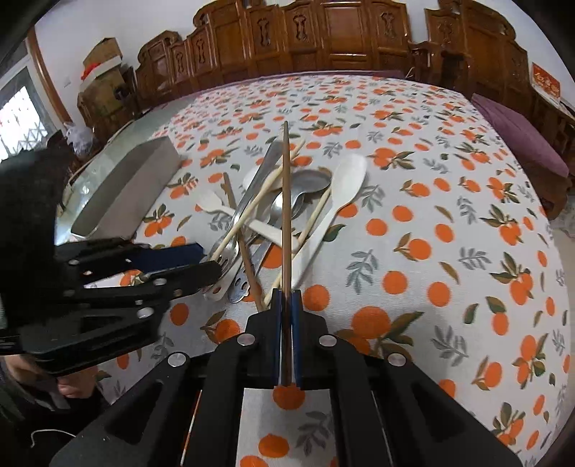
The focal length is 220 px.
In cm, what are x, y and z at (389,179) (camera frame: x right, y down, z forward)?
(11.2, -6.9, 21.5)

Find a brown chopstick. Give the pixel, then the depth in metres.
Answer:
[285, 200], 0.154 metres

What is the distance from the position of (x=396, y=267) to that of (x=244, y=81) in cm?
136.5

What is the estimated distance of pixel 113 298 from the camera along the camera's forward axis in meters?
0.087

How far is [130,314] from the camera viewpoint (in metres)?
0.085

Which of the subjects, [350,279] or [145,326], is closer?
[145,326]

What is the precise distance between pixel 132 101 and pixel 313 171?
208.0 centimetres

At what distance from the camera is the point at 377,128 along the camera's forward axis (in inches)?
11.01

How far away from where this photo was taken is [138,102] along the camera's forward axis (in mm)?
1399

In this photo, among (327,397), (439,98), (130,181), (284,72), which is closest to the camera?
(327,397)

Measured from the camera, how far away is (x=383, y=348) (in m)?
0.128

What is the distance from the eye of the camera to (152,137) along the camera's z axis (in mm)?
482

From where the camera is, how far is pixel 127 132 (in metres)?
0.707

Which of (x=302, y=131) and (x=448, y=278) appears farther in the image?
(x=302, y=131)

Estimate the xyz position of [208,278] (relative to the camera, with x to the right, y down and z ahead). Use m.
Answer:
(-0.055, 0.025, 0.148)

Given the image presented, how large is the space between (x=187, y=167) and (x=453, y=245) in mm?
366

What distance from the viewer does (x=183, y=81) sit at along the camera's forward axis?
3.939 ft

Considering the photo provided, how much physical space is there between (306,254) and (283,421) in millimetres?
132
